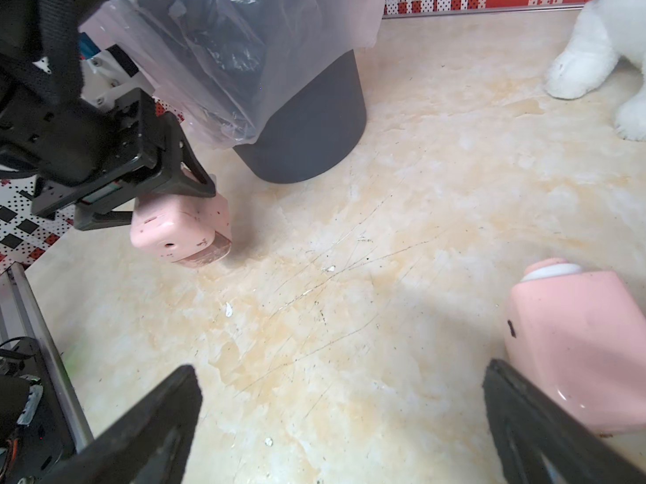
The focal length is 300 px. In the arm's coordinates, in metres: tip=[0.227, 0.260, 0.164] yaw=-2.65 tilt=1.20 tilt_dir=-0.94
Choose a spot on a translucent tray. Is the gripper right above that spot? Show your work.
Translucent tray: pixel (212, 251)
Spot straight below the gripper: (410, 445)
Offset right in the picture ~ -0.165 m
Offset up in the picture ~ 0.143 m
Picture right, in the arm's axes = (cos(yaw), sin(yaw)) = (cos(-2.65), sin(-2.65)) = (-0.882, -0.472)
Picture up, in the arm's axes = (-sin(yaw), cos(yaw)) = (0.472, -0.882)
Move = offset right * picture right + offset up * picture up = -0.165 * (-0.882, -0.472) + 0.143 * (0.472, -0.882) = (0.213, -0.048) m
Target = tip + move = (0.227, 0.260) + (0.213, -0.048) = (0.440, 0.212) m
Length of the move = sqrt(0.213**2 + (-0.048)**2) = 0.218 m
Lined up (within 0.02 m)? 0.218 >= 0.02, so no
